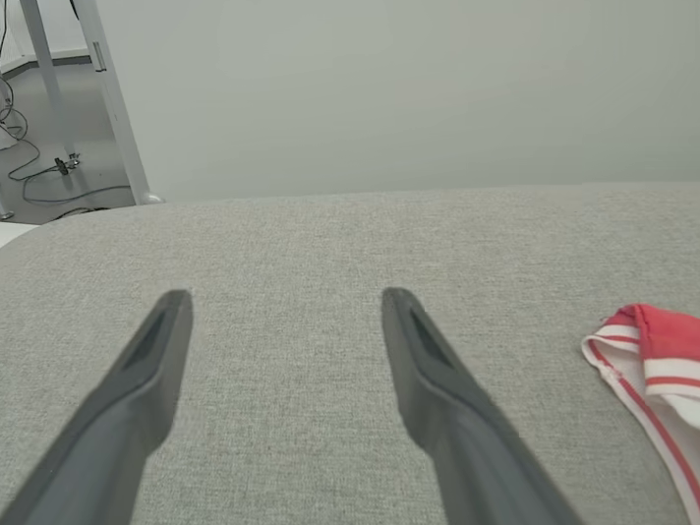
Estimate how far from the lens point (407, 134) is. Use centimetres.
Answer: 61.1 centimetres
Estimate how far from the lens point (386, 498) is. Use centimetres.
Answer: 18.6 centimetres
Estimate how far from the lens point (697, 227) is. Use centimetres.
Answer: 34.1 centimetres
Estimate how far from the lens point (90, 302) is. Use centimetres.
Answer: 29.0 centimetres
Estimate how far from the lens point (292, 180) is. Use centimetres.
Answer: 65.8 centimetres
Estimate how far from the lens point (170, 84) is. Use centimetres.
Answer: 58.3 centimetres
